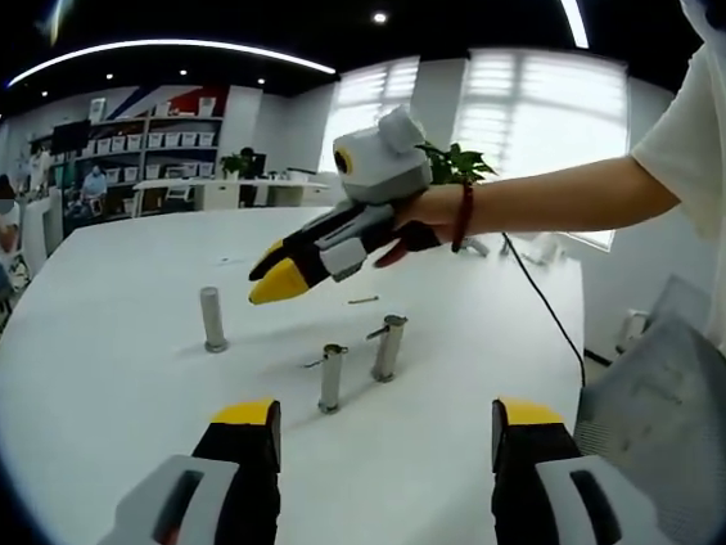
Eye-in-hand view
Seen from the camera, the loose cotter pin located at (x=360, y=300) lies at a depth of 16.1 inches.
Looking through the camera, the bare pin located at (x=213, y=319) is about 9.2 inches away.
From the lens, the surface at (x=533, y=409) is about 3.1 inches away.
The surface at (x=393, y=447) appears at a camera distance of 6.8 inches.
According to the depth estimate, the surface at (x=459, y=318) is 15.8 inches from the camera.
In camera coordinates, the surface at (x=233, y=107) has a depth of 159.8 inches.
